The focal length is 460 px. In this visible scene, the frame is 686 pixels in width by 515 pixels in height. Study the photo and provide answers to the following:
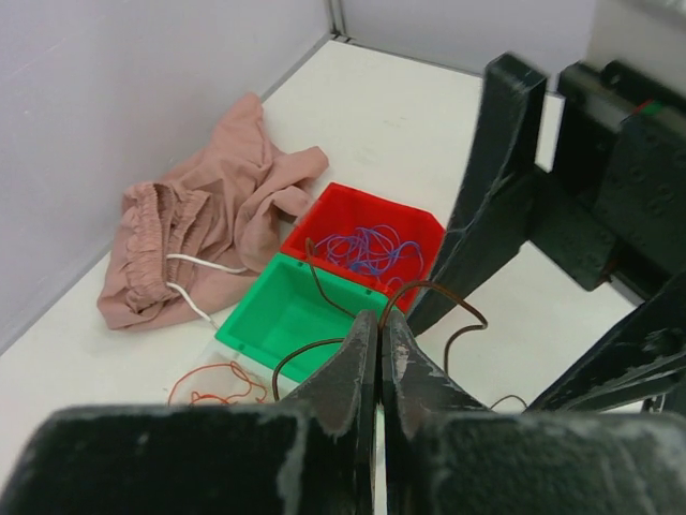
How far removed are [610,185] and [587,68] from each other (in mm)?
39

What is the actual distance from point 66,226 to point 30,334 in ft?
0.479

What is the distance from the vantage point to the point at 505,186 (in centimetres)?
16.8

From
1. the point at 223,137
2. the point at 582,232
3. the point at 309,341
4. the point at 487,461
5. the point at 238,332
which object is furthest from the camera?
the point at 223,137

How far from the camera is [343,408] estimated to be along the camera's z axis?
0.074 metres

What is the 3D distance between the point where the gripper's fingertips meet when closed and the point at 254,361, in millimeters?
350

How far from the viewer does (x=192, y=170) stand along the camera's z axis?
0.666m

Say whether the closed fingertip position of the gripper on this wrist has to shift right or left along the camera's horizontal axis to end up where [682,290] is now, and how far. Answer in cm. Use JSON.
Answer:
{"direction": "right", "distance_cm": 8.2}

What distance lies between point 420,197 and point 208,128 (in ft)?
1.269

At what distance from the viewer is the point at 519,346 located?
1.679 ft

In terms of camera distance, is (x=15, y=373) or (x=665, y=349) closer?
(x=665, y=349)

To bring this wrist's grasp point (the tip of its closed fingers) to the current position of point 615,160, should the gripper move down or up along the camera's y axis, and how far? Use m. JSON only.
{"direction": "up", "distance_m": 0.050}

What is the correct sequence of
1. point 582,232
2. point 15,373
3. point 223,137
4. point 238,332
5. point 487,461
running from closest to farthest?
point 487,461 < point 582,232 < point 238,332 < point 15,373 < point 223,137

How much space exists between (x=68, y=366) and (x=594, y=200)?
630 millimetres

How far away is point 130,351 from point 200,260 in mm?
141

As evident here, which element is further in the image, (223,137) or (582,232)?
(223,137)

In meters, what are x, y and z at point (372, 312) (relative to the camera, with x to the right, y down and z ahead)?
(0.009, 0.016, 0.138)

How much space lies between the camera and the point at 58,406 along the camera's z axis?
57.0cm

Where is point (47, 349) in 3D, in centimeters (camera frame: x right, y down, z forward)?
(-37.1, 11.6, 61.8)

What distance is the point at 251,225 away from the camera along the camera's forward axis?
59.0cm

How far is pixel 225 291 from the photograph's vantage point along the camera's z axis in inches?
23.38

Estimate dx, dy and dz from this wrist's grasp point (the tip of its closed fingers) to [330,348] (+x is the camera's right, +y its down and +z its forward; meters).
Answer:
(-0.026, 0.087, 0.400)

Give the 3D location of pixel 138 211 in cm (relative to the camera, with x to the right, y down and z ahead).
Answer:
(-25.4, -5.7, 60.4)

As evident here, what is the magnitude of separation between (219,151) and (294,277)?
0.271 metres

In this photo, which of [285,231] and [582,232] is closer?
[582,232]

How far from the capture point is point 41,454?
0.034 metres

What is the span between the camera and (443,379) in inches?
3.41
